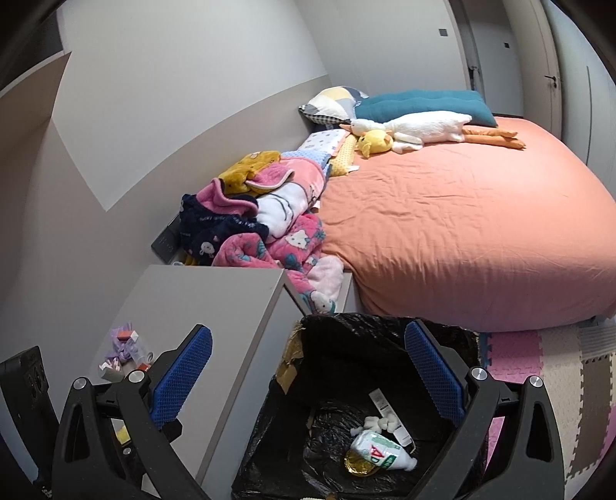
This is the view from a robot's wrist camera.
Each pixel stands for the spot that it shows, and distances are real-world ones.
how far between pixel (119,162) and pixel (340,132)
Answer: Approx. 1.290 m.
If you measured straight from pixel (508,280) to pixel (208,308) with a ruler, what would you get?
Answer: Approx. 0.819 m.
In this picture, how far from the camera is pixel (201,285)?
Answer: Approx. 0.435 m.
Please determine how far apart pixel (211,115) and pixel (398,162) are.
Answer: Approx. 0.901 m.
